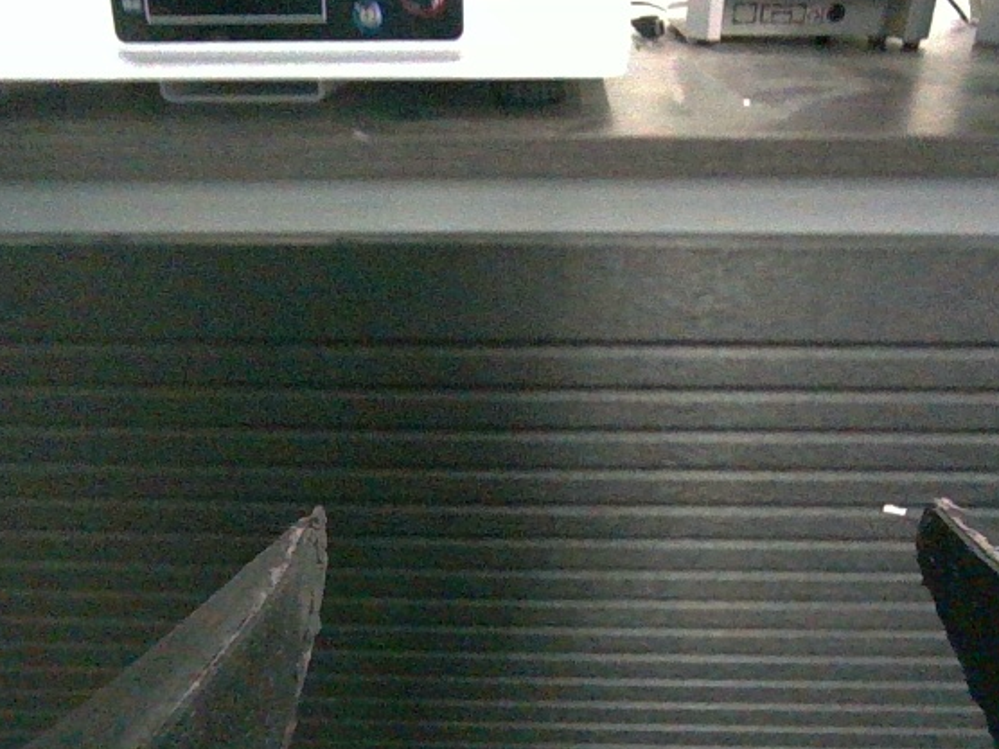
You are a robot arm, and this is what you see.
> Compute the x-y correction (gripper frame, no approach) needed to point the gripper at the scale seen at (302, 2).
left: 113 millimetres, then up: 54 millimetres
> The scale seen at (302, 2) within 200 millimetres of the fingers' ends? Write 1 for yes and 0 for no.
0
